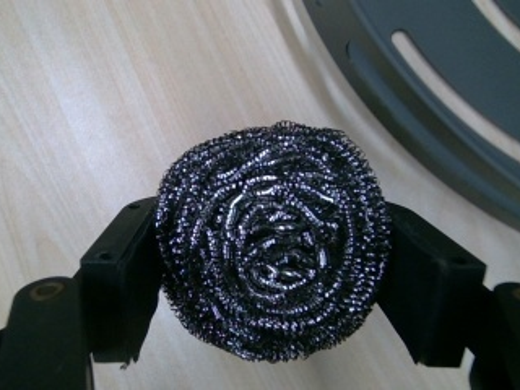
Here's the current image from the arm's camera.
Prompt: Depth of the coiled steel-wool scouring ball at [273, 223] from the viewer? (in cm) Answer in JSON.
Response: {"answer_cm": 6.5}

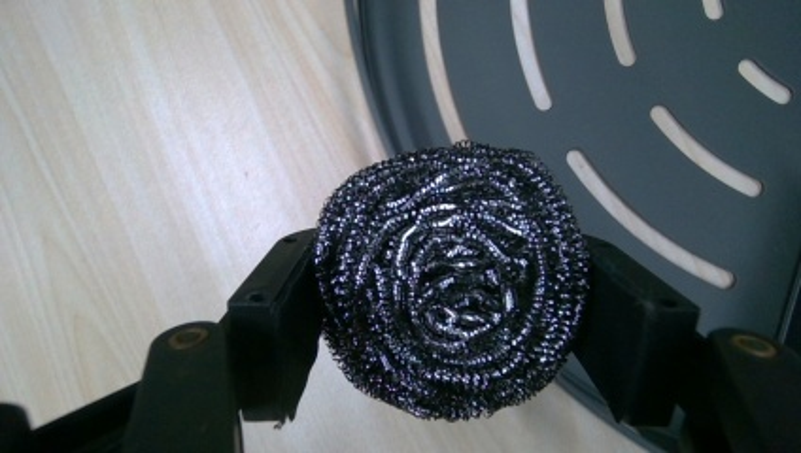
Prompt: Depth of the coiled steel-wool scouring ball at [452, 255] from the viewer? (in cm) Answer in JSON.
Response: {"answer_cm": 6.5}

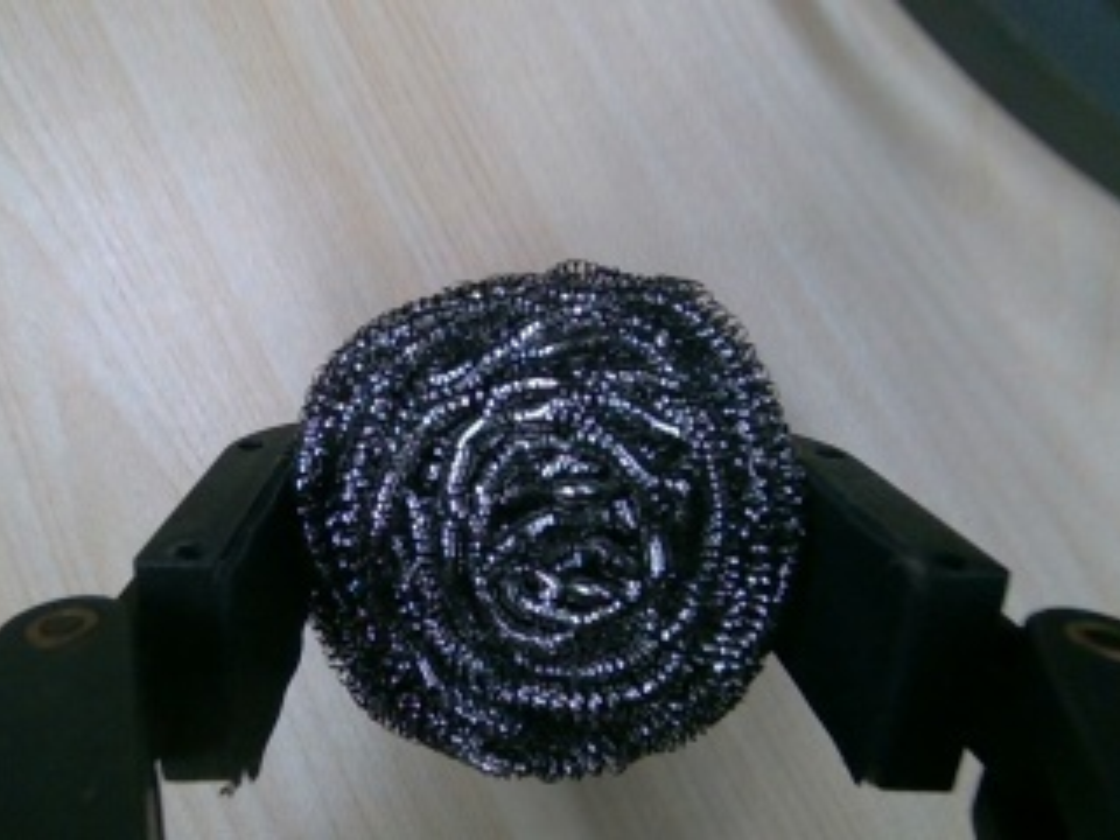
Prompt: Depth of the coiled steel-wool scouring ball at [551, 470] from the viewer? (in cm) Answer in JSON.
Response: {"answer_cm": 6.5}

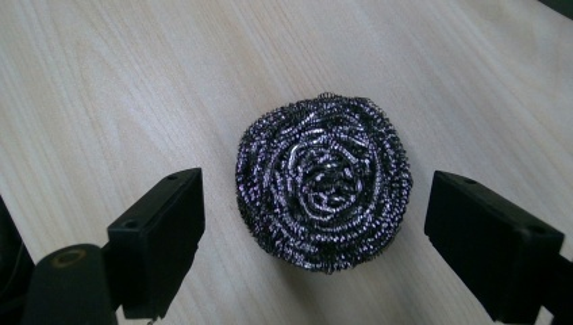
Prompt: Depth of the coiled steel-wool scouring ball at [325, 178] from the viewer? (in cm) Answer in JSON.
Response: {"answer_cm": 8.8}

